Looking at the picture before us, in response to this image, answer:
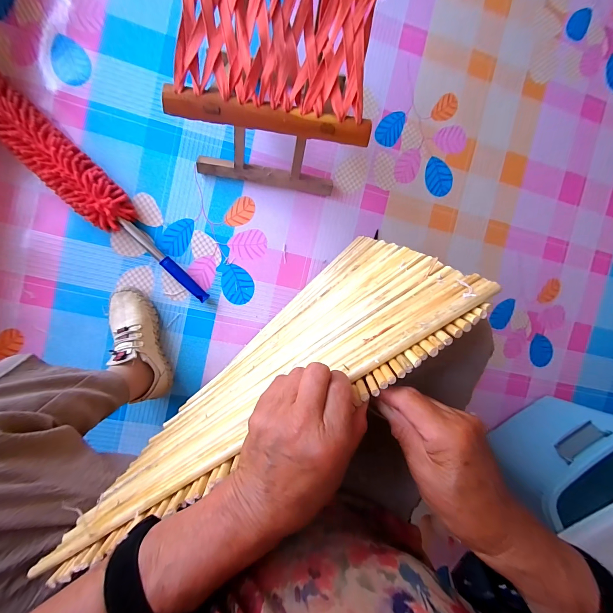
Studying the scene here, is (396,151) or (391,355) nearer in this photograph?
(391,355)

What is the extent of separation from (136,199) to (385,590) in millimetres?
710

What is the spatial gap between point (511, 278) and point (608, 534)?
53.1cm

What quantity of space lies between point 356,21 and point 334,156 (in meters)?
0.264

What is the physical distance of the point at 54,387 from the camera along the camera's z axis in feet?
1.426

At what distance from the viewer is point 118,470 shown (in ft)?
1.300

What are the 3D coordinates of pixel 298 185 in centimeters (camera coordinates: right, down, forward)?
(-1.7, -26.2, 65.4)

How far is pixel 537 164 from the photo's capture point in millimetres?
731

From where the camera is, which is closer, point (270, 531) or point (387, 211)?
point (270, 531)

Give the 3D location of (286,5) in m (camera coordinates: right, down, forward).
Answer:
(-0.027, -0.399, 0.400)

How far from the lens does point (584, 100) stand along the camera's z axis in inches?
28.26

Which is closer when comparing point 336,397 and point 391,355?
point 336,397

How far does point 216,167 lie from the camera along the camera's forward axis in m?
0.611

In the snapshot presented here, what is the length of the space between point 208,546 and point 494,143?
92.0cm

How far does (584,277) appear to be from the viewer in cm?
76.7

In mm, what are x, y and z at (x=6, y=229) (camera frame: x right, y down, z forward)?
(-592, -151, 595)

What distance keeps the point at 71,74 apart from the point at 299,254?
0.544 m

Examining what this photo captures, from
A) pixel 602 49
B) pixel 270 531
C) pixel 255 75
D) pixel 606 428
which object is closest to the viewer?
pixel 270 531

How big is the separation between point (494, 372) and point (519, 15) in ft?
2.724

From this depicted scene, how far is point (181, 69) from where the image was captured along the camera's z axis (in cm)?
38.9

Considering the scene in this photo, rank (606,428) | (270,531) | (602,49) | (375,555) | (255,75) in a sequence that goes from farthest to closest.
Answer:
1. (602,49)
2. (606,428)
3. (255,75)
4. (375,555)
5. (270,531)

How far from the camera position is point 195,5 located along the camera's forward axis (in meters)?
0.384

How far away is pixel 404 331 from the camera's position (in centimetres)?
25.8
